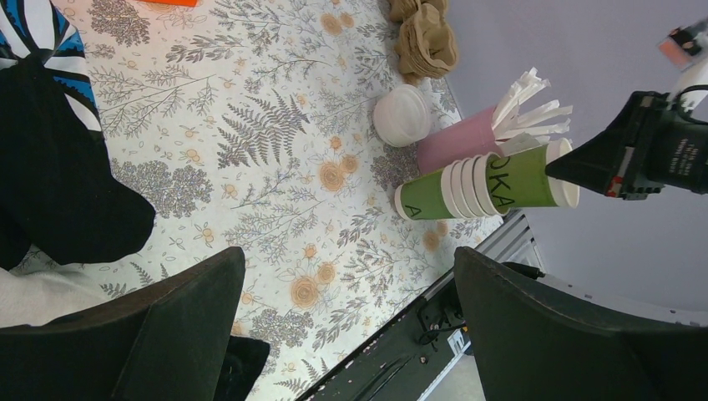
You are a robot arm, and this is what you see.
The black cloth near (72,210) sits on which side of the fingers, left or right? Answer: left
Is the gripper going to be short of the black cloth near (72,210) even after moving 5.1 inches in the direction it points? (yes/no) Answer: no
